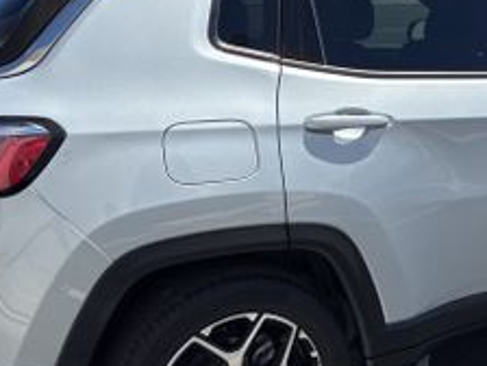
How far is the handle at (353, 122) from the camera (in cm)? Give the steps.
Endpoints: (304, 124), (390, 117)
Actual size: about 22.4 cm
Apparent size = sqrt((390 - 304)^2 + (124 - 117)^2) = 86 px
Focal length: about 650 px
Depth = focal length * actual size / apparent size = 650 * 22.4 / 86 = 169.3 cm
